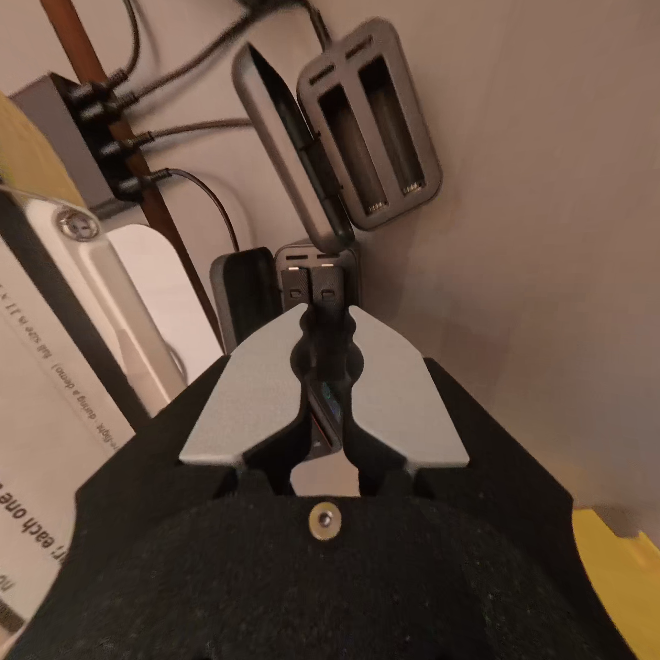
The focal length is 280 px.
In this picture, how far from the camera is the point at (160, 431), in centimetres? The estimated depth of the point at (160, 431) from the camera is 6.8 centimetres.
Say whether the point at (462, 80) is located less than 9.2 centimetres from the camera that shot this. no
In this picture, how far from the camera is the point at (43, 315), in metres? The point at (43, 315) lies at roughly 0.103 metres from the camera.
